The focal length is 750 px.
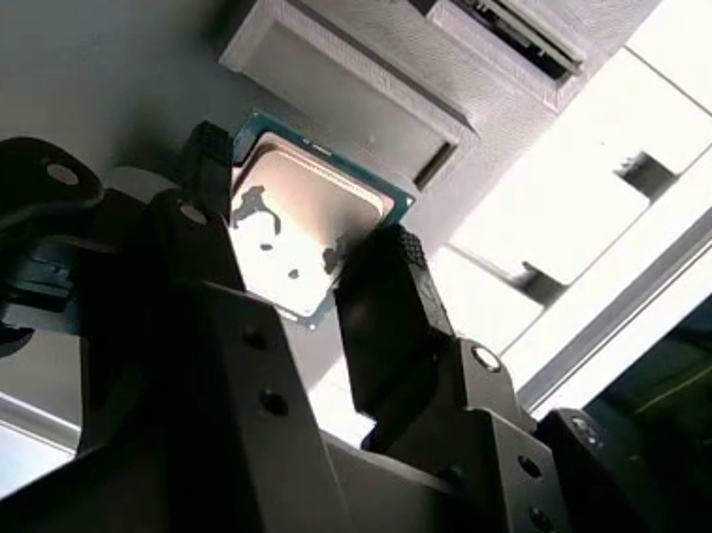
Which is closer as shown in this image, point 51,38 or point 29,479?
point 51,38

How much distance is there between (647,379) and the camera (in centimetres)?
136.4

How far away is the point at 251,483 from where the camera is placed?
6.7 centimetres

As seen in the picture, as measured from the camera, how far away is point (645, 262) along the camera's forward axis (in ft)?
0.708

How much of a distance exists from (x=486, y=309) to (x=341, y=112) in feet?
0.266

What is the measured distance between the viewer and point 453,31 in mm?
143

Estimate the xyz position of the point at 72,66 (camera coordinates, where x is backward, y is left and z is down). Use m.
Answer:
(-0.158, 0.062, -0.044)

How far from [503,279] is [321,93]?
8.3 cm

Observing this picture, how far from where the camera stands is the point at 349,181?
5.75 inches

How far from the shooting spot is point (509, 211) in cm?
20.3

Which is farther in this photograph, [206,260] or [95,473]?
[206,260]

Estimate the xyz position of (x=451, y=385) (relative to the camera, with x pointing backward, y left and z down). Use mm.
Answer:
(-119, -15, 19)

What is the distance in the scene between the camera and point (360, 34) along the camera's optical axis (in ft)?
0.541

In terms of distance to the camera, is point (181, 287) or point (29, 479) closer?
point (181, 287)

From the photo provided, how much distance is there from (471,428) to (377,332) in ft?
0.131

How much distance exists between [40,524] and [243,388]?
0.081 feet

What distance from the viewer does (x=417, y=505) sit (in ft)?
0.288

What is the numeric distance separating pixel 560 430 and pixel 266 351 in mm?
55

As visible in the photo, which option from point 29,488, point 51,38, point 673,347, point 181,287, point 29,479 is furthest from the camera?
point 673,347

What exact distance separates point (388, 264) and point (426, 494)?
0.212 feet

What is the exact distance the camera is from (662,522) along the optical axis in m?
0.104

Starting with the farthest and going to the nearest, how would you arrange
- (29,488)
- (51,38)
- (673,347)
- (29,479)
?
(673,347), (29,479), (51,38), (29,488)

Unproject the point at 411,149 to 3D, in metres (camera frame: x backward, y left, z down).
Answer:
(-0.171, -0.012, -0.026)
